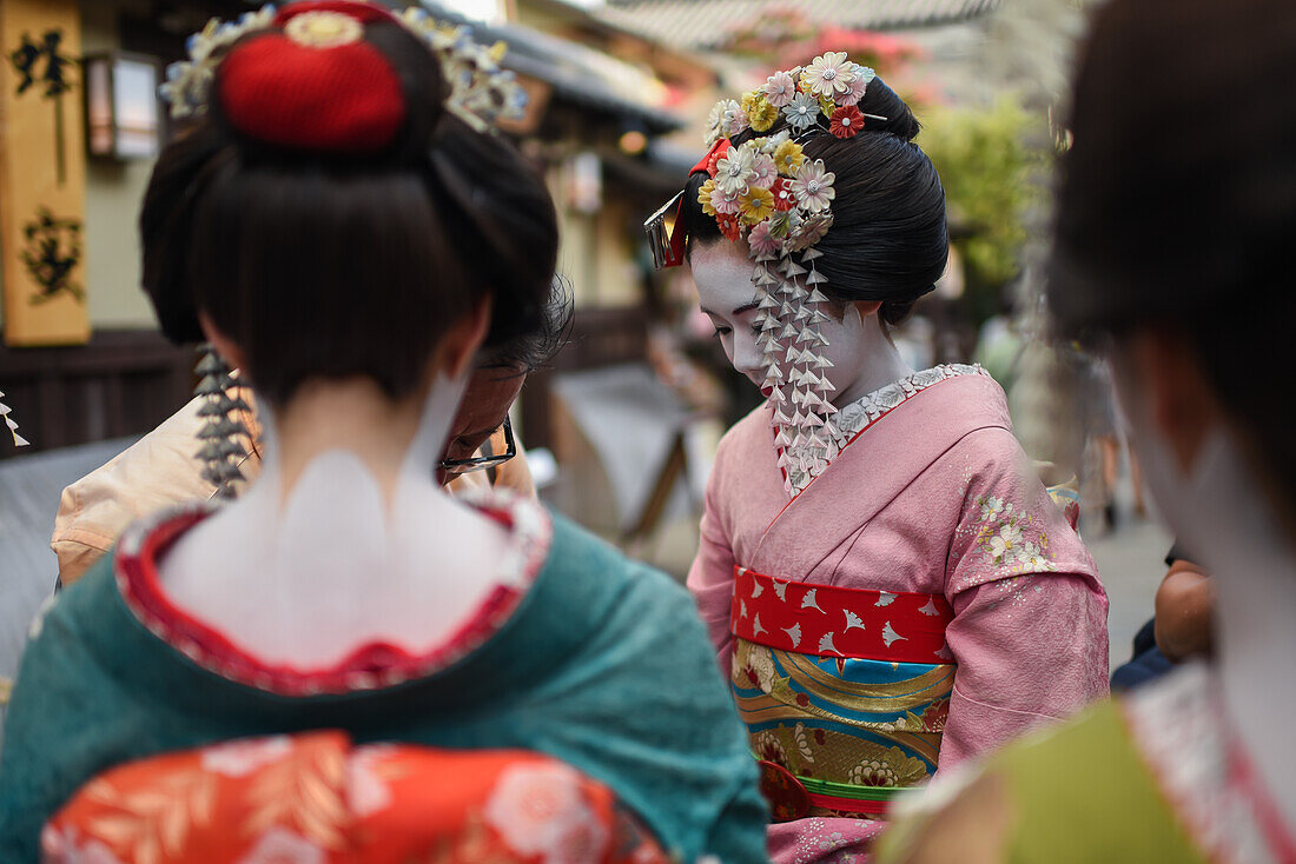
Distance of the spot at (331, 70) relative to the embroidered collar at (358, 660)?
~13.5 inches
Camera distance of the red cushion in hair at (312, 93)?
~36.8 inches
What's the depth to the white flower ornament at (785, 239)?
~56.1 inches
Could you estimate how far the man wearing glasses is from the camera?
~54.7 inches
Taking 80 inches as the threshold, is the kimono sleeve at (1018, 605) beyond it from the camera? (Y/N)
N
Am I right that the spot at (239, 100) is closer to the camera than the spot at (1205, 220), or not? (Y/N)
N
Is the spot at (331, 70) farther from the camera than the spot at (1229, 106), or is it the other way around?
The spot at (331, 70)
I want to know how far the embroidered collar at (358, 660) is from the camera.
~37.7 inches
